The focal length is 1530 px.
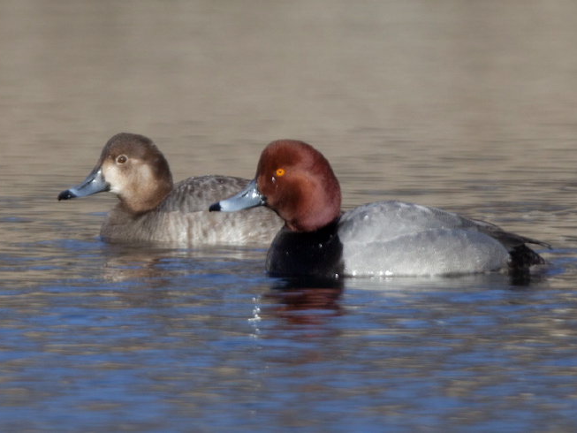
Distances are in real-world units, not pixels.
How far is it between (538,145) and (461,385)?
37.0 feet

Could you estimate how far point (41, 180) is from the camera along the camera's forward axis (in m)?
15.9

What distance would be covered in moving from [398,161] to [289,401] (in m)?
9.97

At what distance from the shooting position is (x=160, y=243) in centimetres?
1300

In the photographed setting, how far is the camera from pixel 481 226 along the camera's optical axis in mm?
10858

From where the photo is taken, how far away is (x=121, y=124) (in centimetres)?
2105

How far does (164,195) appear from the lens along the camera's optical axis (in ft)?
45.2

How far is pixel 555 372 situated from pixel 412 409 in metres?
1.04

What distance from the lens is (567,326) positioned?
8976mm

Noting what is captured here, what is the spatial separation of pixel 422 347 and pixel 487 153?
9781mm

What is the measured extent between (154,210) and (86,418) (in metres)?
6.38

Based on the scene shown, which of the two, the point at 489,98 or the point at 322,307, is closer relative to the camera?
the point at 322,307

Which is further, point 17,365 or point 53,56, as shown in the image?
point 53,56

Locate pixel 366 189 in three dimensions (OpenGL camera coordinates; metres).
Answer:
(0.77, 0.27, -15.14)

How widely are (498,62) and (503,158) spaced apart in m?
11.7

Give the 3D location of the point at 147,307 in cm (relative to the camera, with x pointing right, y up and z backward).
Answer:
(-90, -58, -977)

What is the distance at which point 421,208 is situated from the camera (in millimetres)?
10715

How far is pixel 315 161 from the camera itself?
35.6 feet

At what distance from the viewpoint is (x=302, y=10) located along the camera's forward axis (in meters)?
42.5

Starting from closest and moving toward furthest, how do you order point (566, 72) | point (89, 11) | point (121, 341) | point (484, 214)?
point (121, 341), point (484, 214), point (566, 72), point (89, 11)

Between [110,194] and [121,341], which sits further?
[110,194]

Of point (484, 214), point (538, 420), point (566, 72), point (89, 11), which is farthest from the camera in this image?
point (89, 11)

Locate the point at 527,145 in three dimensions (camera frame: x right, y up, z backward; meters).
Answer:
(2.90, 0.87, -18.64)
